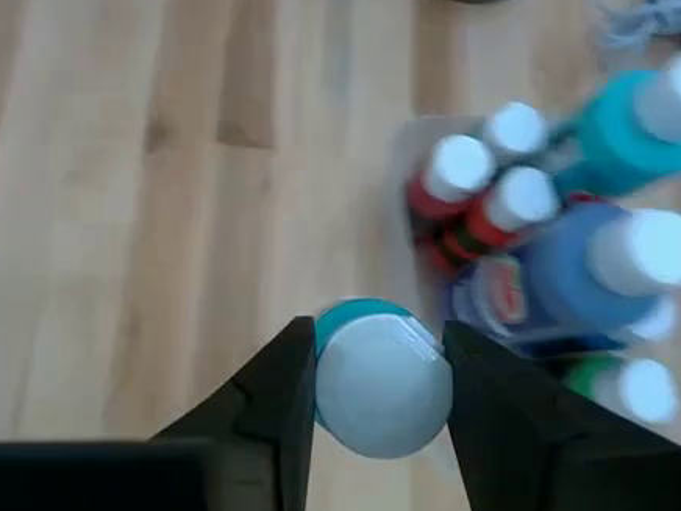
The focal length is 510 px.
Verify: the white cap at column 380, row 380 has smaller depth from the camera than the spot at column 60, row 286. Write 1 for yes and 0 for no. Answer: 1
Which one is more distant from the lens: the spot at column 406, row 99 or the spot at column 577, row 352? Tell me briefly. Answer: The spot at column 406, row 99, by depth.
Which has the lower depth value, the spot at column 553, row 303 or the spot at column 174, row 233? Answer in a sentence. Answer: The spot at column 553, row 303 is the nearer one.
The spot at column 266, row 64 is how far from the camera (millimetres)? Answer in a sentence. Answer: It's about 347 mm away.
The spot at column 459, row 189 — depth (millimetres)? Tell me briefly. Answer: Roughly 241 mm from the viewpoint.
